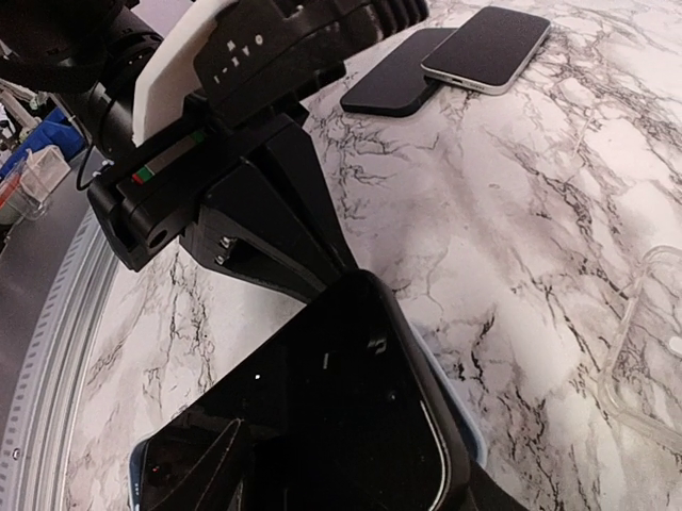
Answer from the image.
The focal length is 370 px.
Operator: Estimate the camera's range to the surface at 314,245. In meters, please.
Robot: 0.13 metres.
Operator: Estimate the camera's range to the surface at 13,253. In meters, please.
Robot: 0.47 metres.
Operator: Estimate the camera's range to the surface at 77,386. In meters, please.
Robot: 0.20 metres.
